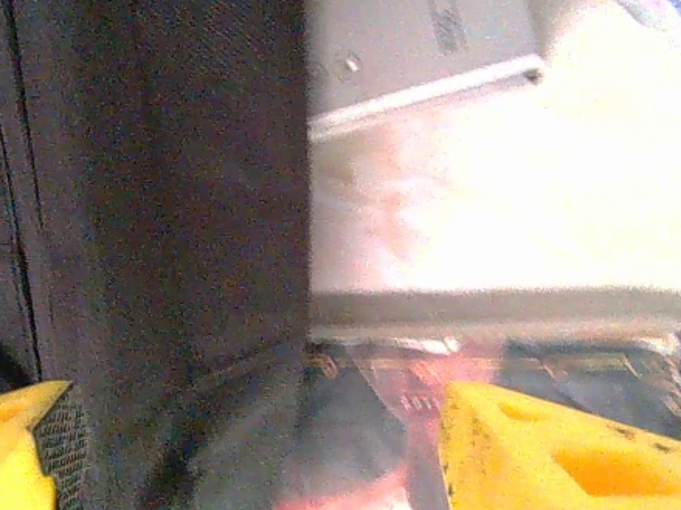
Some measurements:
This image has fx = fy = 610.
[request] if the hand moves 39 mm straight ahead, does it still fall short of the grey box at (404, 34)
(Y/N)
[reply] Y
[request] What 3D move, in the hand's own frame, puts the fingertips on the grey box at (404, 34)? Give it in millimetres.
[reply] right by 38, up by 38 and forward by 92
